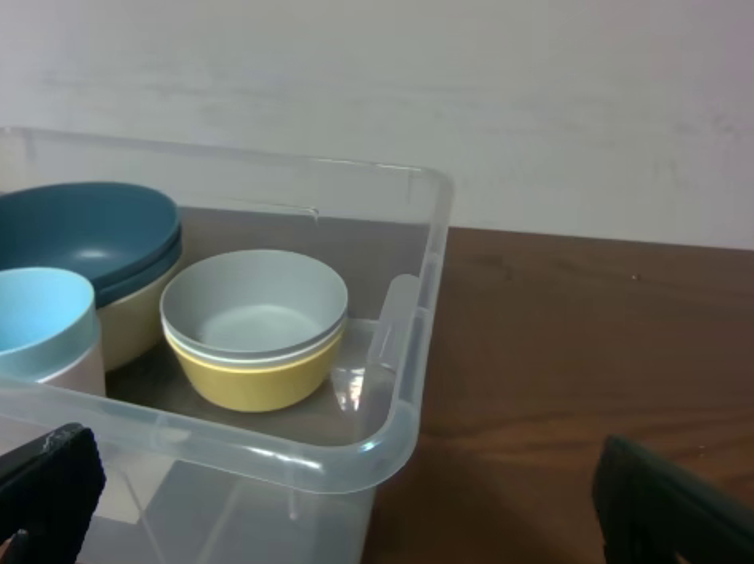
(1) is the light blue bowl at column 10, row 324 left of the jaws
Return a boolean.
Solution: True
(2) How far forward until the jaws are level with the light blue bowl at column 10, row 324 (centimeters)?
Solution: 15.7 cm
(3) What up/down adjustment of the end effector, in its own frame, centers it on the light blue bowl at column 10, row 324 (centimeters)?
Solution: 5.6 cm down
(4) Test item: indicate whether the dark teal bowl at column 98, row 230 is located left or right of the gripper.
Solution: Left
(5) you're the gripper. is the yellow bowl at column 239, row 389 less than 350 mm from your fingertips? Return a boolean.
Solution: True
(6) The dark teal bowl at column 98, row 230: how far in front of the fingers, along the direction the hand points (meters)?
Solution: 0.304 m
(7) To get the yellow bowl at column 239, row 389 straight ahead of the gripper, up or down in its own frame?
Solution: Down
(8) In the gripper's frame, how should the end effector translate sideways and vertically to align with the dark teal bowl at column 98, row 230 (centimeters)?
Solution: 18.8 cm left; 5.5 cm down
